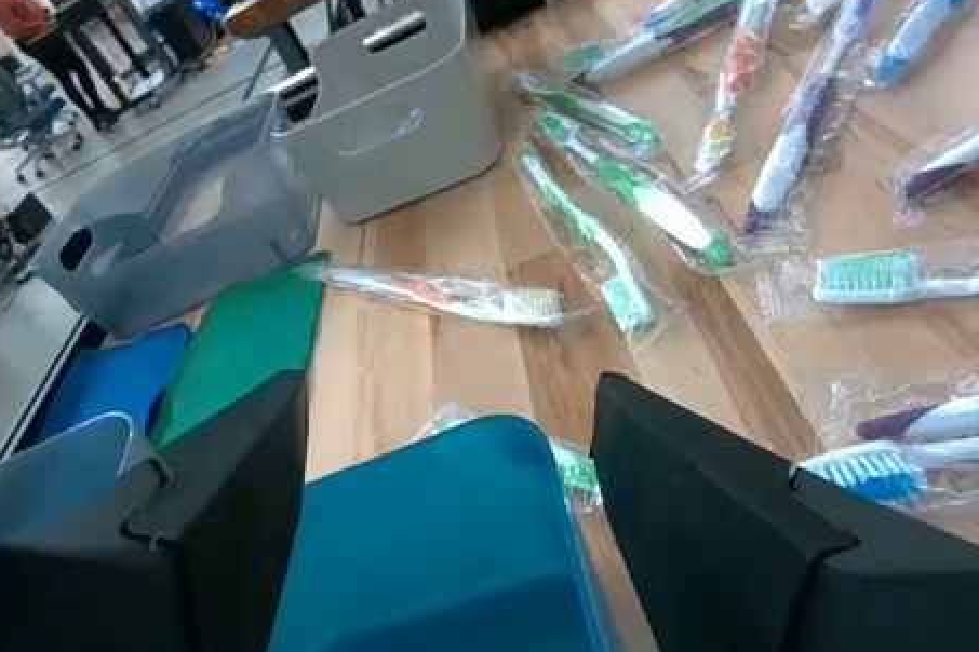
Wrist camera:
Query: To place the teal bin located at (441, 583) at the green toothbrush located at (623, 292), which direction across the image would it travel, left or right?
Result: right
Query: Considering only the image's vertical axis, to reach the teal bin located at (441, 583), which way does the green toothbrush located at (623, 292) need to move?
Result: down
